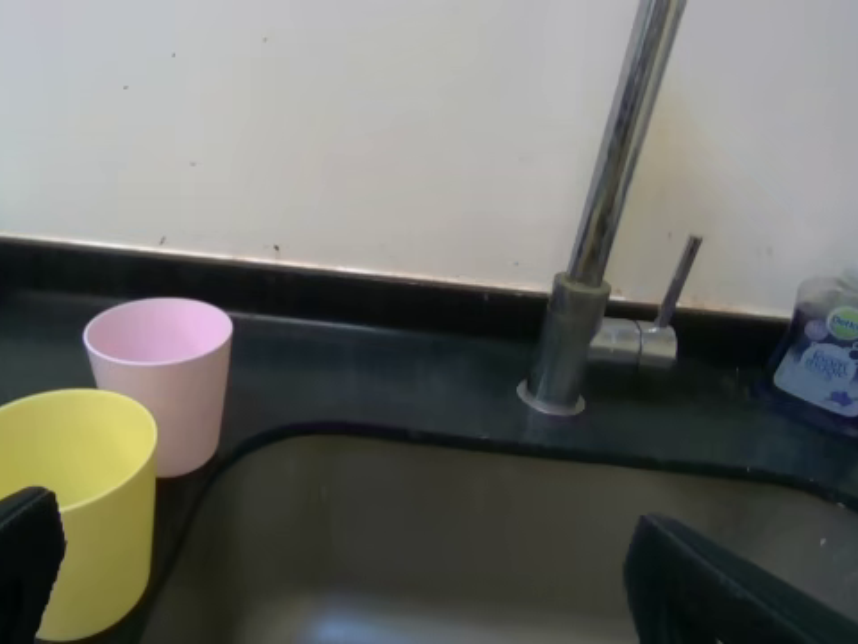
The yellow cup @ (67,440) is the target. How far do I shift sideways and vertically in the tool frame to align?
Left 12.6 centimetres, down 9.4 centimetres
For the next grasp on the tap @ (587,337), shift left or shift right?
Right
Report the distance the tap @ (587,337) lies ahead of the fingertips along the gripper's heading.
26.1 centimetres
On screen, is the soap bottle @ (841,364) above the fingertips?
Yes
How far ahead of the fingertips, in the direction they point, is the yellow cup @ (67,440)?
12.9 centimetres
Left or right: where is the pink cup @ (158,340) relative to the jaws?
Left
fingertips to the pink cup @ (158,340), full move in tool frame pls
Left 11.3 centimetres, down 9.5 centimetres, forward 22.1 centimetres
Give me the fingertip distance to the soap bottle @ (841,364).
43.3 centimetres
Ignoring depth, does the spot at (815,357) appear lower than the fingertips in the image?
No
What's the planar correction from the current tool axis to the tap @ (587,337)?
Right 15.3 centimetres, down 11.2 centimetres
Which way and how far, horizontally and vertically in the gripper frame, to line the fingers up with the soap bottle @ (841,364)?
Right 32.3 centimetres, down 12.9 centimetres
